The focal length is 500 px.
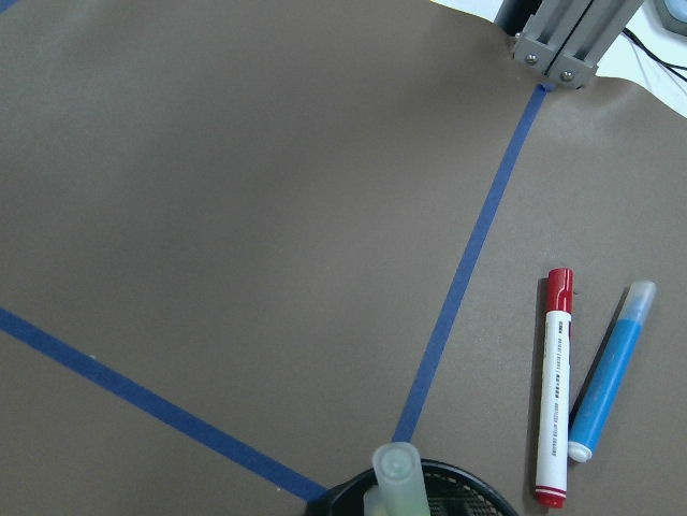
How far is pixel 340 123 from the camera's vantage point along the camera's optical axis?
1.216 ft

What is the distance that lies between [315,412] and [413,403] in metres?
0.057

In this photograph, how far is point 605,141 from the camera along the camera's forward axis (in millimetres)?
401

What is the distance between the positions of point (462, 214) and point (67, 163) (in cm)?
26.7

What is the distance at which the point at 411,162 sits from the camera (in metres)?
0.363

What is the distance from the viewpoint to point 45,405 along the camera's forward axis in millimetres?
259

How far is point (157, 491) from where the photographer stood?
249mm

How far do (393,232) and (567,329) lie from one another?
0.411 feet

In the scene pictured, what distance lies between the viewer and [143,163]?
332 mm

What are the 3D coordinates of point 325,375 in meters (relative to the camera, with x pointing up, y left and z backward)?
(-0.069, 0.010, -0.286)

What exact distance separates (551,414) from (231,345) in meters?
0.189

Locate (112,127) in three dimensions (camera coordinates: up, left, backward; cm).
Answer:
(8.9, 15.9, -34.0)

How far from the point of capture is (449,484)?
0.210 metres

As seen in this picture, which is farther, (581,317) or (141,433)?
(581,317)

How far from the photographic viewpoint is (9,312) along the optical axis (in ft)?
0.909

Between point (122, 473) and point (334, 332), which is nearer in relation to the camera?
point (122, 473)

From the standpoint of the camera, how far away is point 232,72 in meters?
0.377

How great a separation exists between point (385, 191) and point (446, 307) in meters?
0.092

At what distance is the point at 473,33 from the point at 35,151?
35.8 centimetres

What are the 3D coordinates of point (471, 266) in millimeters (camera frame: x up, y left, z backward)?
(-7, -86, -332)

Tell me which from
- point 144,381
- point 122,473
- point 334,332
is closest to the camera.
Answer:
point 122,473

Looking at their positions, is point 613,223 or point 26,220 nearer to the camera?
point 26,220

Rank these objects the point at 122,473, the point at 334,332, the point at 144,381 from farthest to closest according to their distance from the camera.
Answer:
the point at 334,332
the point at 144,381
the point at 122,473
